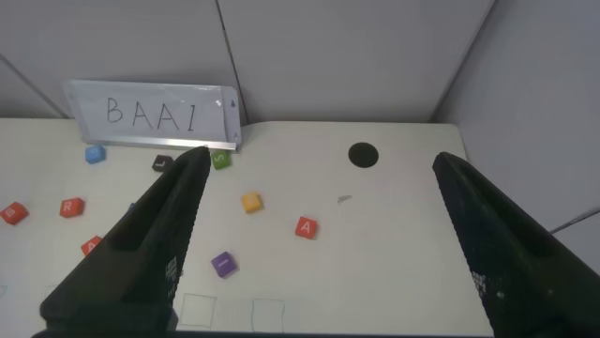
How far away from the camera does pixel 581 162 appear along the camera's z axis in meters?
0.352

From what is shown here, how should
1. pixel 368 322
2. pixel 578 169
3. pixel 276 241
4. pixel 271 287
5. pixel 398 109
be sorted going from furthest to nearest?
pixel 398 109 → pixel 276 241 → pixel 271 287 → pixel 368 322 → pixel 578 169

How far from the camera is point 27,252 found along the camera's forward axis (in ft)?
1.732

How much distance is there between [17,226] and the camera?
552mm

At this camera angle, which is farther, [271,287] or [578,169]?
[271,287]

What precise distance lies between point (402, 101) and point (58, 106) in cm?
72.6

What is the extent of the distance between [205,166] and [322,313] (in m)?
0.415

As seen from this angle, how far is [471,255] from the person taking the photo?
100mm

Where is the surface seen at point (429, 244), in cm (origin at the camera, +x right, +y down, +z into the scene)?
(22.3, 12.1, 51.2)

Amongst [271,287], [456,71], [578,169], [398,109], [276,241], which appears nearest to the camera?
[578,169]

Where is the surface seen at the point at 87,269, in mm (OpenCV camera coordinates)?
(-50, 23, 71)

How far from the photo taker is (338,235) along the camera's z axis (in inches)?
20.65

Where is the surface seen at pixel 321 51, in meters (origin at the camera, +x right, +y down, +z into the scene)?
(0.040, -0.206, 0.516)

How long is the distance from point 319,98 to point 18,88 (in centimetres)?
60.5

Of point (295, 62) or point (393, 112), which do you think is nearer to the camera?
point (295, 62)

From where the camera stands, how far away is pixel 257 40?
500 millimetres

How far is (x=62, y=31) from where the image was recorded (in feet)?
1.601

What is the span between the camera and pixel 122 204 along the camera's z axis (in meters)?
0.566

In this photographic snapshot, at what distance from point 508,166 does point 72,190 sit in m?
0.780

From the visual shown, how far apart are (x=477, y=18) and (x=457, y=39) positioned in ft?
0.132

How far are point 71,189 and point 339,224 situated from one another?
1.703 ft

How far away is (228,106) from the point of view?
1.854 ft

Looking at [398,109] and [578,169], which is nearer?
[578,169]
